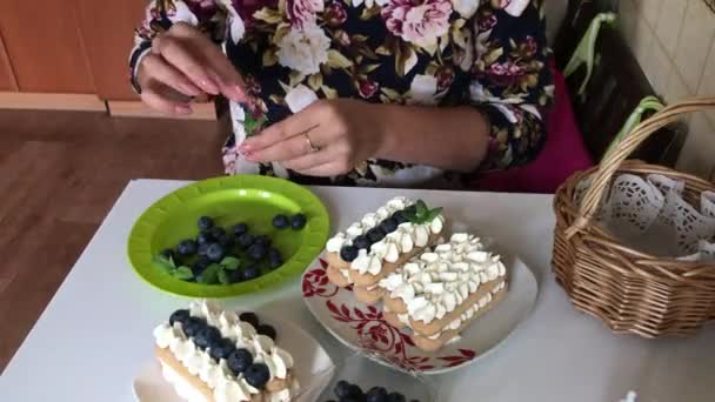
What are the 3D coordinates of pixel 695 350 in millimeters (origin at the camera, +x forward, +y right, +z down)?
(832, 378, 168)

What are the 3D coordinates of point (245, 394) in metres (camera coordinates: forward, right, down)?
(0.72, -0.11, 0.19)

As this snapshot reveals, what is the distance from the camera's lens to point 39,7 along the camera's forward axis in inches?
109

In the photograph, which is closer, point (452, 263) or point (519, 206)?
point (452, 263)

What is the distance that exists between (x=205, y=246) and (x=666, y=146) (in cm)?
73

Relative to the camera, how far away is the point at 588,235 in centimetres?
78

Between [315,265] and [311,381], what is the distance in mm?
181

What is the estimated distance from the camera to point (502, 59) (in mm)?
1145

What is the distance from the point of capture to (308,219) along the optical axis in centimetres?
101

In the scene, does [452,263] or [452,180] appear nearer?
[452,263]

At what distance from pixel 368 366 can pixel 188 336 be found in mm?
194

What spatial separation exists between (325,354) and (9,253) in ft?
5.77

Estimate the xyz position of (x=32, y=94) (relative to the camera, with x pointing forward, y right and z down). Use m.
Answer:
(2.97, -1.30, -0.43)

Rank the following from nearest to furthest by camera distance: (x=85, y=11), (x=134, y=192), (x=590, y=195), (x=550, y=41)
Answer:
(x=590, y=195)
(x=134, y=192)
(x=550, y=41)
(x=85, y=11)

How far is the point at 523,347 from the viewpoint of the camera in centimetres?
84

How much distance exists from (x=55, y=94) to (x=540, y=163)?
2.21m

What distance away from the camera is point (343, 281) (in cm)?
88

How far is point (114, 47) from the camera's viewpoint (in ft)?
8.95

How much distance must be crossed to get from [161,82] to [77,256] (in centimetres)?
140

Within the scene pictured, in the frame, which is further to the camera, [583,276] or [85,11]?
[85,11]

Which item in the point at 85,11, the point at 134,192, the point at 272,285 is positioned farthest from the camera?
the point at 85,11

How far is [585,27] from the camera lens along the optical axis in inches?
66.8

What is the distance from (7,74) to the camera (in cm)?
294
